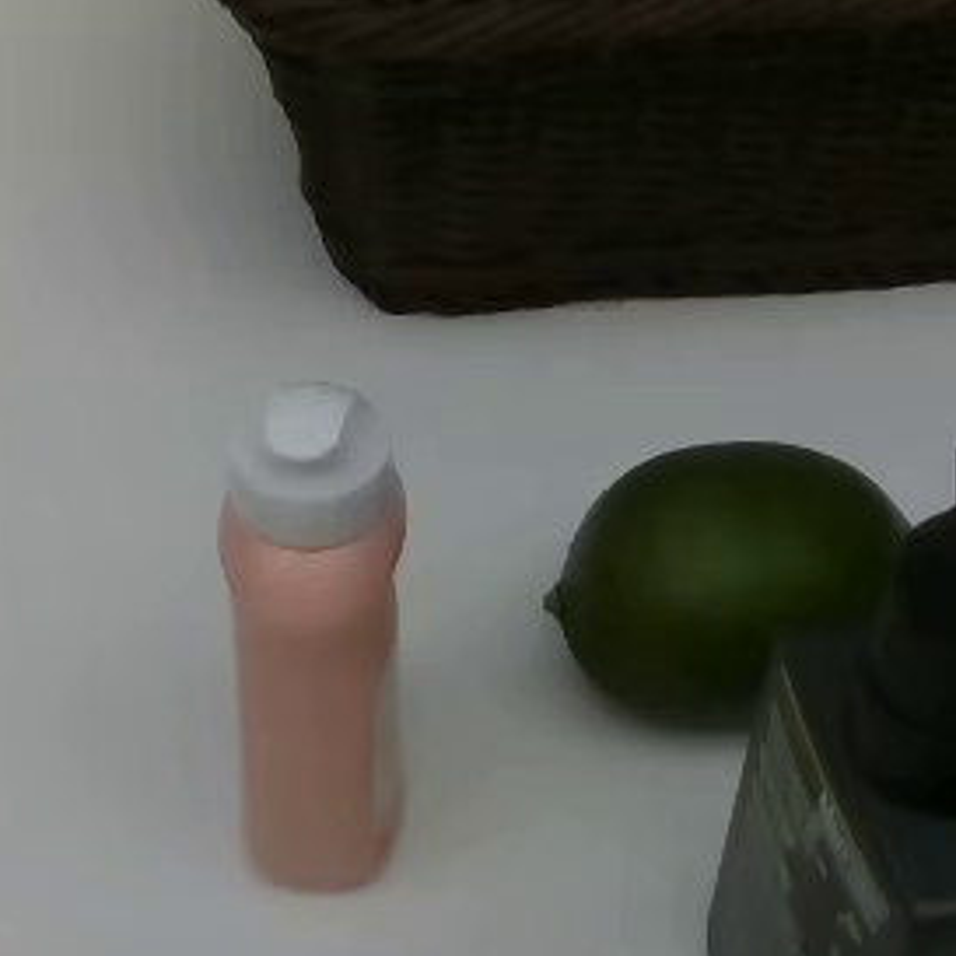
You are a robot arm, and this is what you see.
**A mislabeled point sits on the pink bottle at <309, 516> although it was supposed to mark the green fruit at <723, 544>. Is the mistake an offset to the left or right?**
Left

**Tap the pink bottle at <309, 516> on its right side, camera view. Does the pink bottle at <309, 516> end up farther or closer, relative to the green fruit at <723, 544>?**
Farther

